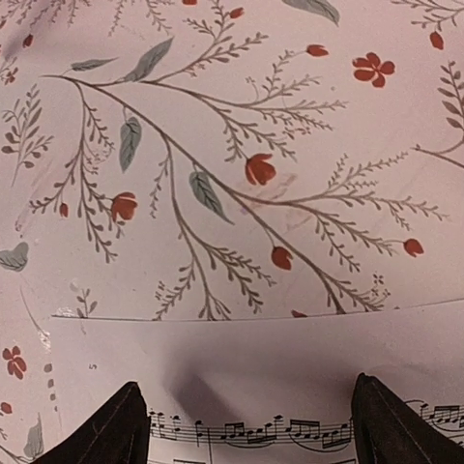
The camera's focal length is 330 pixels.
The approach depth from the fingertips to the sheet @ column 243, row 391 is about 0.7 cm.
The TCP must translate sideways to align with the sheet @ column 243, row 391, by 0.2 cm to the left.
